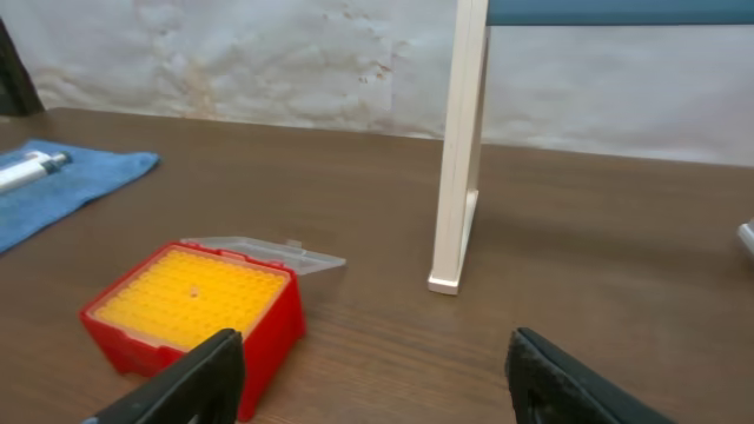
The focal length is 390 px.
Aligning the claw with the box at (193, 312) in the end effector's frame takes 12.2 centimeters to the left and 10.4 centimeters down.
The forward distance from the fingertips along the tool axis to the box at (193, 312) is 11.8 centimeters.
